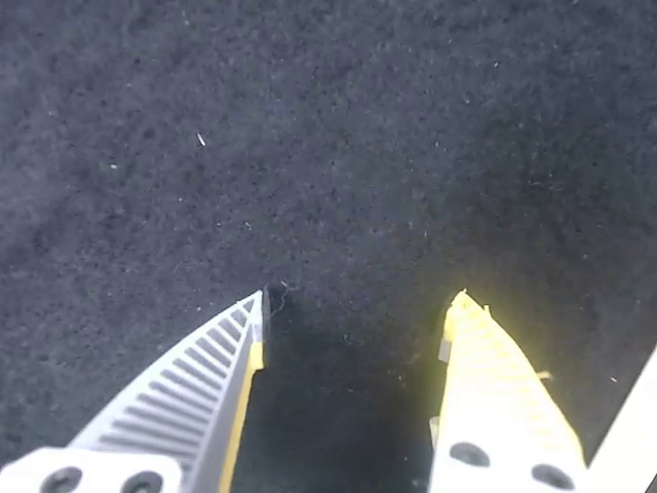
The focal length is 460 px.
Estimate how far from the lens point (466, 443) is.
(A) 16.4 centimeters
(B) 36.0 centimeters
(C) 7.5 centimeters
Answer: C
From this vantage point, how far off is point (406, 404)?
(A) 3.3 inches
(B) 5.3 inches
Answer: B
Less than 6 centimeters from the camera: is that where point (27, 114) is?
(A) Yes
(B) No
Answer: B
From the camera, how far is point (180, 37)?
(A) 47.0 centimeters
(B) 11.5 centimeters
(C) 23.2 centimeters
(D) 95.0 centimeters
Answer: B
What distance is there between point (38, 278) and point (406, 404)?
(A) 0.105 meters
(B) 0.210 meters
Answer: A
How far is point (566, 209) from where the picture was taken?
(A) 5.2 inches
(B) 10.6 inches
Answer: A
